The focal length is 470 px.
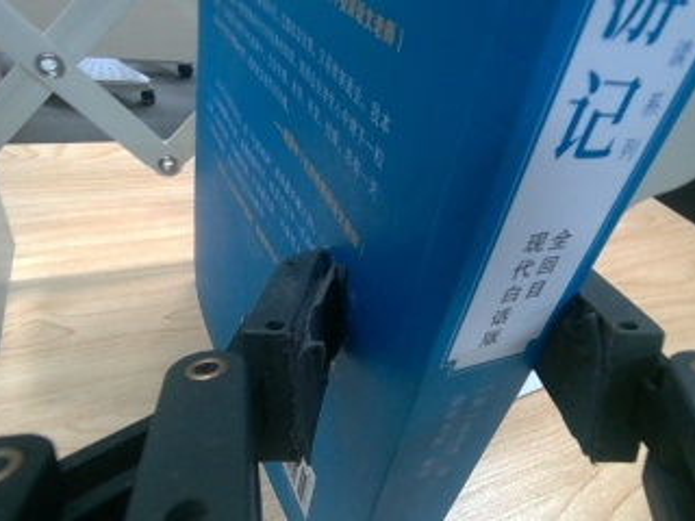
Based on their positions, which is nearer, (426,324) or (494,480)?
(426,324)

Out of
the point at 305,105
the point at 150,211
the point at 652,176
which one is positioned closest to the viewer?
the point at 305,105

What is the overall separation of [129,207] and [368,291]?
0.841 ft

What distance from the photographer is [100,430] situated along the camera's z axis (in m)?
0.184

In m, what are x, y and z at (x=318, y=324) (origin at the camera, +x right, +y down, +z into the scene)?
(-0.005, 0.011, 0.080)

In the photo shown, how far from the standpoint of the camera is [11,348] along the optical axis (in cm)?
20.7

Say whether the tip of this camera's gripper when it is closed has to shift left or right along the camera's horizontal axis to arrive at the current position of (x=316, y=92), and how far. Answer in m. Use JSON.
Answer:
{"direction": "left", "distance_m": 0.023}

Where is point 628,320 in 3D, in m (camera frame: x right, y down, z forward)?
(0.044, 0.009, 0.070)

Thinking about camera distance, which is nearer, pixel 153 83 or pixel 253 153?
pixel 253 153

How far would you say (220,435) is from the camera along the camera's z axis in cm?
5.7

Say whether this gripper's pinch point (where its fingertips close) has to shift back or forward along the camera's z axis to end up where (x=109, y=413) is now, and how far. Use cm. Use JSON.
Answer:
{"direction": "forward", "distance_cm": 7.7}

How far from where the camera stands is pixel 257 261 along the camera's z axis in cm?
15.5

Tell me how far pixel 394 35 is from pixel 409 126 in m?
0.014

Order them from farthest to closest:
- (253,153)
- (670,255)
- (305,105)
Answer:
(670,255)
(253,153)
(305,105)

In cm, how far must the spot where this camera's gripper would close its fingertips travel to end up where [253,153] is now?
6.8

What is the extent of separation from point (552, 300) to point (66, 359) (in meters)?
0.204

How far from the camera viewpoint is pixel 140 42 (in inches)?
50.94

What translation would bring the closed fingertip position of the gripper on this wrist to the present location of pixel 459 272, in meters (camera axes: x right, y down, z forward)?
(-0.002, -0.006, -0.049)

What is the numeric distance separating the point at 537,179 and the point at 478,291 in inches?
0.69

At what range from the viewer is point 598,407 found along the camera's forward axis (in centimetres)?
7.2

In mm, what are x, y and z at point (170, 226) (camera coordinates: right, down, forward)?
(-105, -20, 287)

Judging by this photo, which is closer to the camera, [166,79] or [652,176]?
[652,176]

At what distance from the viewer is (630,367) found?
0.226 ft

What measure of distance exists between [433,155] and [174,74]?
231.4 centimetres

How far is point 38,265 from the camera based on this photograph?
246mm

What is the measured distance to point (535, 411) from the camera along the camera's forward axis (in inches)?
8.65
